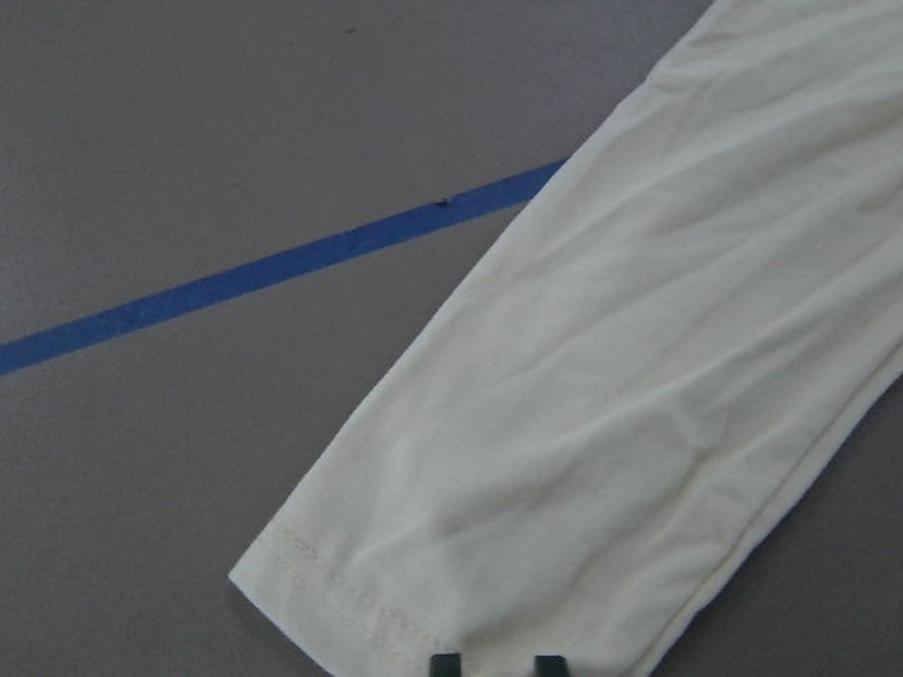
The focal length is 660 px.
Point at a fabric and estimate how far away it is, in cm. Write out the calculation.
Position in the image: (646, 370)
Edge pixels: (499, 239), (802, 494)
Span in pixels = √((802 - 499)² + (494 - 239)²) = 396 px
True span ≈ 11.1 cm
Distance from the camera = focal length × true span / span in pixels = 660 × 11.1 / 396 = 18.5 cm
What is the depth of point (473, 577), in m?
0.171
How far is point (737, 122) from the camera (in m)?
0.211
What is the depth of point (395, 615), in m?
0.171
